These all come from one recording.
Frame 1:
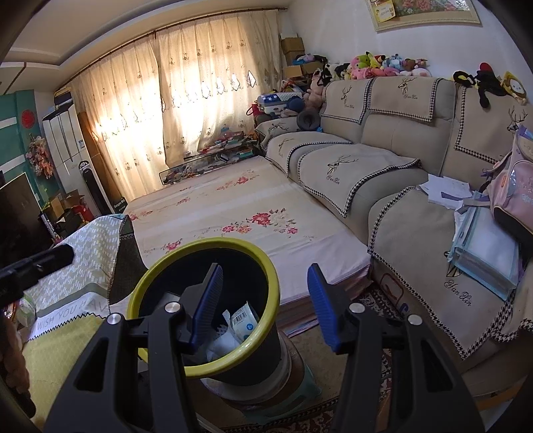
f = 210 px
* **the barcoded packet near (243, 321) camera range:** 0.33 m.
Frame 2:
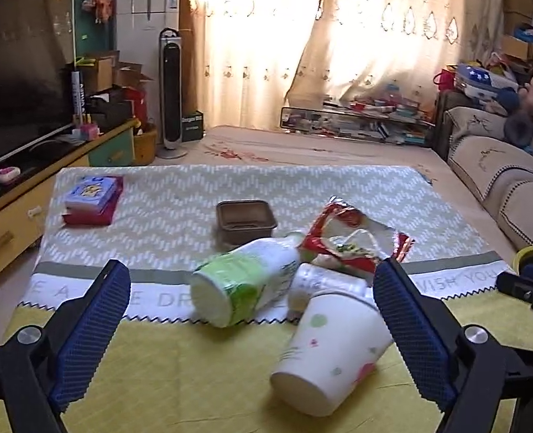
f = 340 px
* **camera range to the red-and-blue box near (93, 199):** 0.42 m.
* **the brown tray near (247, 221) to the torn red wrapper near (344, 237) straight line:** 0.13 m.
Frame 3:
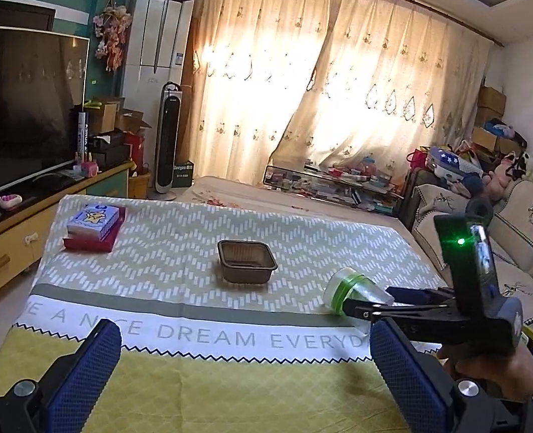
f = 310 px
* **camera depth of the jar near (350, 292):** 0.33 m.
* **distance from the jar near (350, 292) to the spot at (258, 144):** 2.71 m.
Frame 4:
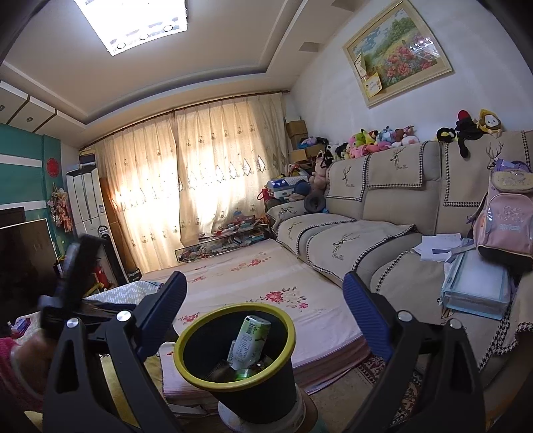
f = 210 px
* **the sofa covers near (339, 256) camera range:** 1.06 m.
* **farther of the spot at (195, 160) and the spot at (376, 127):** The spot at (195, 160).
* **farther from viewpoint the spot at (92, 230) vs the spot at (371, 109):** The spot at (92, 230).
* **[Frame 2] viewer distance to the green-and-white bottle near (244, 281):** 0.28 m.
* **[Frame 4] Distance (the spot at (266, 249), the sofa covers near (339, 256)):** 1.30 m.
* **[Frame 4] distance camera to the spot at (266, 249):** 2.30 m.
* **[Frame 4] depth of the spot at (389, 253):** 0.86 m.
